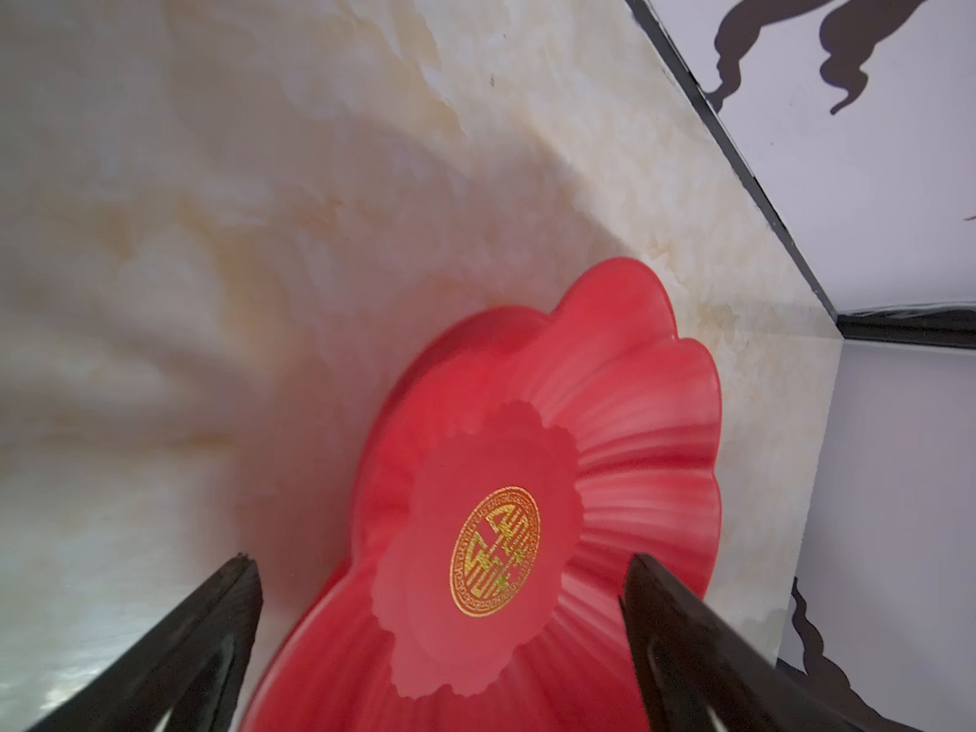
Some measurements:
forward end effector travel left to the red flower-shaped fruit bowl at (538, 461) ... 0.095m
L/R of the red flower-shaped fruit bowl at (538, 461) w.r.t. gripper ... Right
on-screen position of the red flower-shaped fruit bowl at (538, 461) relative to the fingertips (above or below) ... Above
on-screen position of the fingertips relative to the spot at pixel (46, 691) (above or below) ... Above
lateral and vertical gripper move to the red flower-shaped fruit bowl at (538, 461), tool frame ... 0.051m to the right; 0.048m down
